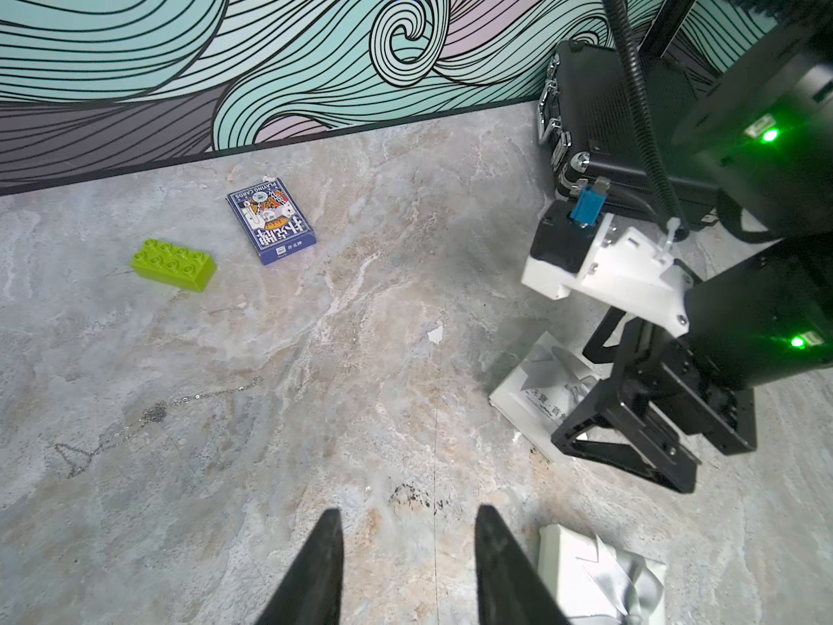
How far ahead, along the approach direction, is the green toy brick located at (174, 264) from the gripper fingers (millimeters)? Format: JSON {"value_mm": 255}
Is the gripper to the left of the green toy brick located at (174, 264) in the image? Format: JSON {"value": false}
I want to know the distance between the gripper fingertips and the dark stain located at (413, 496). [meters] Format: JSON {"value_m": 0.196}
